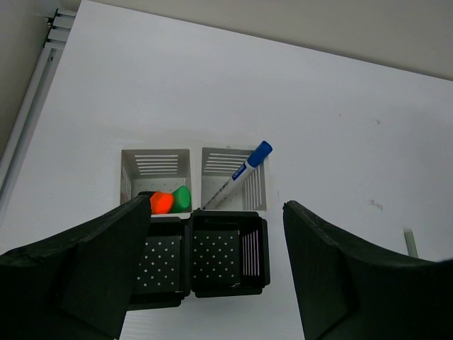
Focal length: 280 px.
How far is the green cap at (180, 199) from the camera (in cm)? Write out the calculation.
Physical size ≈ 2.9 cm
Opposite edges: (179, 211), (182, 185)
Size in pixels = √((182 − 179)² + (211 − 185)²) = 26 px
Distance from the camera = focal length × physical size ÷ size in pixels = 280 × 2.9 ÷ 26 = 31.2 cm
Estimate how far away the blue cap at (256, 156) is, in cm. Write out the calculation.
Physical size ≈ 3.2 cm
Opposite edges: (250, 164), (268, 144)
Size in pixels = √((268 − 250)² + (164 − 144)²) = 27 px
Distance from the camera = focal length × physical size ÷ size in pixels = 280 × 3.2 ÷ 27 = 33.2 cm
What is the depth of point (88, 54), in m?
0.455
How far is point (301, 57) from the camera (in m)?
0.546
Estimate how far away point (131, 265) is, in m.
0.121
